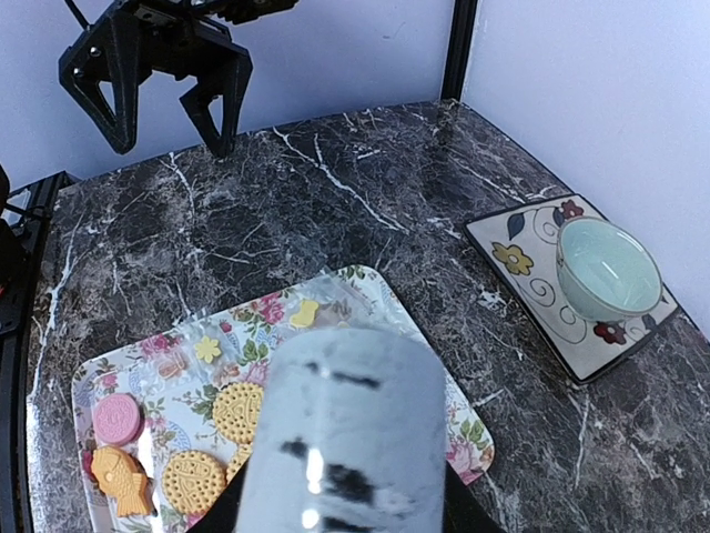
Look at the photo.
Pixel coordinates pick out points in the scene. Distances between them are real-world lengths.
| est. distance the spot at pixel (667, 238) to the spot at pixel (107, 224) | 71 centimeters |
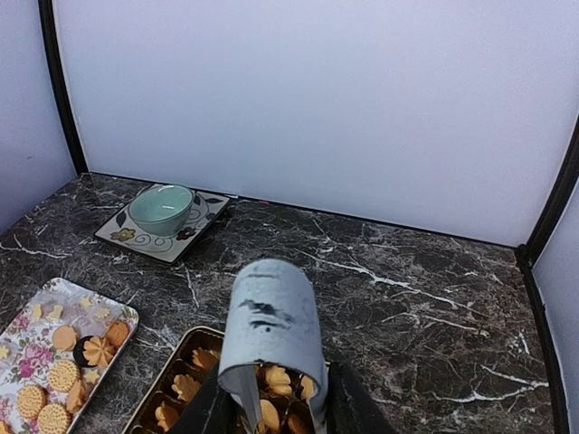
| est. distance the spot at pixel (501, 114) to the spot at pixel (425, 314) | 35 centimeters |
